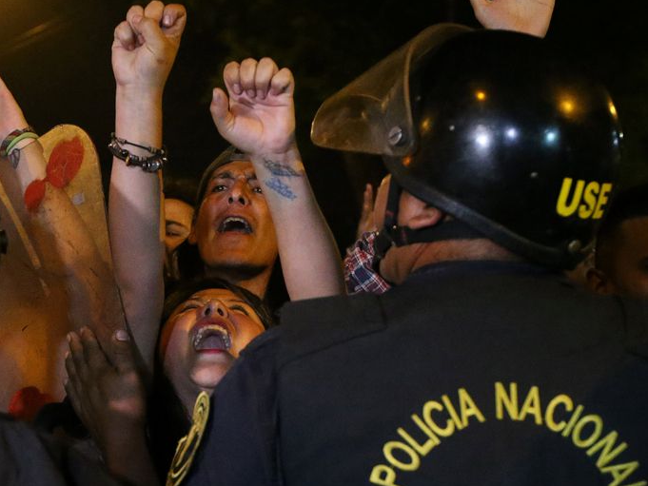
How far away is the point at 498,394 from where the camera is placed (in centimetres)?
228

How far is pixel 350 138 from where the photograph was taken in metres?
3.02

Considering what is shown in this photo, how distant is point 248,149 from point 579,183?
1385mm

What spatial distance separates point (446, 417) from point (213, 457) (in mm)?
497

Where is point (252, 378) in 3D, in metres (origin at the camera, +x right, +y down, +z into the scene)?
(-0.15, 0.28, 2.32)

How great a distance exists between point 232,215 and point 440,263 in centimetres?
194

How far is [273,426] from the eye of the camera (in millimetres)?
2277

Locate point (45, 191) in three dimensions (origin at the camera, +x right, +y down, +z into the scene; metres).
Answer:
(-0.95, -0.18, 3.75)

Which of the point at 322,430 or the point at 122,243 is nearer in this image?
the point at 322,430

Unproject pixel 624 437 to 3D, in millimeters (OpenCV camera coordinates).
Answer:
(603, 391, 2304)

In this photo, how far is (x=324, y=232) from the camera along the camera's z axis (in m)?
3.63

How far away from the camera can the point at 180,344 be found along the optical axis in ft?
12.2

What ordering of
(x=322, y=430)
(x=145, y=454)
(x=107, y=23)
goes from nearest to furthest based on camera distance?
1. (x=322, y=430)
2. (x=145, y=454)
3. (x=107, y=23)

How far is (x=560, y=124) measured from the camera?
244 cm

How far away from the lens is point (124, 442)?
10.9 feet

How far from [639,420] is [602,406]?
86 millimetres

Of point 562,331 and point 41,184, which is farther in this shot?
point 41,184

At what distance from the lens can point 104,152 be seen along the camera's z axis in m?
8.38

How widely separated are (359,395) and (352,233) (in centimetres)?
720

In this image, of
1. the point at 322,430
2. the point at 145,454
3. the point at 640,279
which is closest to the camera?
the point at 322,430

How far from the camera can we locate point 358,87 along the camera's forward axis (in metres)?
3.06

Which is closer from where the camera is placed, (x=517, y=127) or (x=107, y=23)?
(x=517, y=127)

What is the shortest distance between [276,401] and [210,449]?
0.63ft
